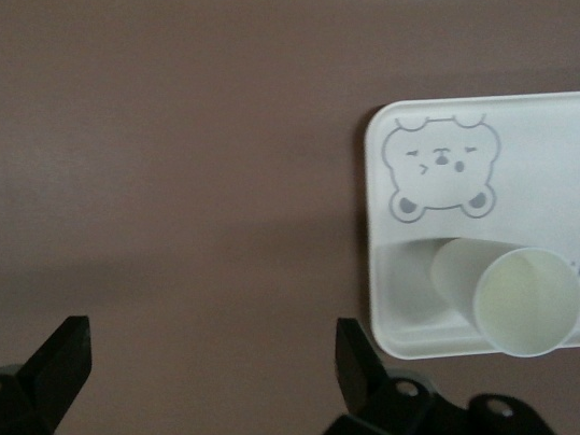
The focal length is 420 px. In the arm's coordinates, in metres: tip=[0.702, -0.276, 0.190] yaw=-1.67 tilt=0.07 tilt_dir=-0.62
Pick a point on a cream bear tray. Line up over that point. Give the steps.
Cream bear tray: pixel (485, 167)
Going straight down, the gripper lands at: (220, 248)
Error right in the image ≈ 0.231 m
Error up in the image ≈ 0.064 m
Image right, in the arm's axes = (cos(yaw), sin(yaw)) = (cos(-1.67), sin(-1.67)) = (-0.099, -0.995)
Image up, in the arm's axes = (-sin(yaw), cos(yaw)) = (0.995, -0.099)
Move = error right * image right + error up * image up = 0.231 * (-0.099, -0.995) + 0.064 * (0.995, -0.099) = (0.041, -0.236) m
New position = tip + move = (0.702, -0.276) + (0.041, -0.236) = (0.743, -0.512) m
Distance to move = sqrt(0.041^2 + (-0.236)^2) = 0.240 m
Lined up to begin with (within 0.02 m)? 0.240 >= 0.02, so no
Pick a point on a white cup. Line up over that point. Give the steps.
White cup: pixel (538, 279)
Going straight down, the gripper lands at: (220, 248)
Error right in the image ≈ 0.229 m
Error up in the image ≈ -0.016 m
Image right, in the arm's axes = (cos(yaw), sin(yaw)) = (cos(-1.67), sin(-1.67)) = (-0.099, -0.995)
Image up, in the arm's axes = (-sin(yaw), cos(yaw)) = (0.995, -0.099)
Move = error right * image right + error up * image up = 0.229 * (-0.099, -0.995) + (-0.016) * (0.995, -0.099) = (-0.039, -0.226) m
New position = tip + move = (0.702, -0.276) + (-0.039, -0.226) = (0.663, -0.502) m
Distance to move = sqrt((-0.039)^2 + (-0.226)^2) = 0.229 m
Lined up to begin with (within 0.02 m)? 0.229 >= 0.02, so no
